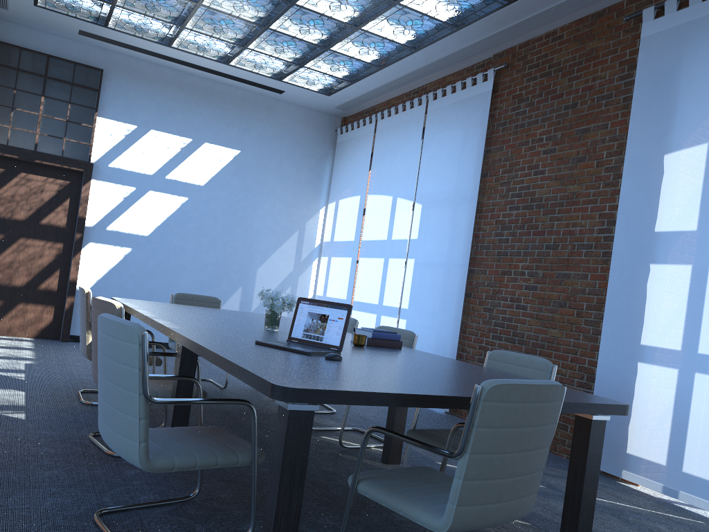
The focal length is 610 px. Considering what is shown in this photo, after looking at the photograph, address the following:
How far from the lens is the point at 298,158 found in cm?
975

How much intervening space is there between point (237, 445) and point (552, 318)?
3.70 meters

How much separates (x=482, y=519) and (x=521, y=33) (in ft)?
17.7

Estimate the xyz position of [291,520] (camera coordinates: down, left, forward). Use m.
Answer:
(0.81, 0.22, 2.16)

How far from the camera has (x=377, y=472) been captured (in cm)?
263

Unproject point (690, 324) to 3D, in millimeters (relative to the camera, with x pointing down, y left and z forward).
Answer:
(242, -2390, 4362)

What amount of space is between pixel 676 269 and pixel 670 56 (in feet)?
5.55

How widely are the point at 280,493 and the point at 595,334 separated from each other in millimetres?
3808

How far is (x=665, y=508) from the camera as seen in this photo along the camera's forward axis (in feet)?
13.6

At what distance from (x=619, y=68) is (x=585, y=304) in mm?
2053

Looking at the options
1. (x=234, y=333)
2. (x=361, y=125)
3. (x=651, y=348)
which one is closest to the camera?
(x=234, y=333)

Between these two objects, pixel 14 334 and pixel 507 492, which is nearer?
pixel 507 492

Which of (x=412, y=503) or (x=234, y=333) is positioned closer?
(x=412, y=503)

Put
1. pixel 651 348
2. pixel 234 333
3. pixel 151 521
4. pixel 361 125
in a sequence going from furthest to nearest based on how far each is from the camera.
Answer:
pixel 361 125
pixel 651 348
pixel 234 333
pixel 151 521

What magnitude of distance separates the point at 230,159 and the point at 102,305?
19.4 feet

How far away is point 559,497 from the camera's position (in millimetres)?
4062

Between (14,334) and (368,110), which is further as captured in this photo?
(368,110)

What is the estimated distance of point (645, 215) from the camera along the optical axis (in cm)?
479

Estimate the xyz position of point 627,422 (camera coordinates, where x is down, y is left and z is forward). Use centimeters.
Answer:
(101, -210, 471)

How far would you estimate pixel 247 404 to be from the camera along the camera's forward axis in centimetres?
263

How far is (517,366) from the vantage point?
3811 mm

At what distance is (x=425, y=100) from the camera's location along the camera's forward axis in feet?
25.5

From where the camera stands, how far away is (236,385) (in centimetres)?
667
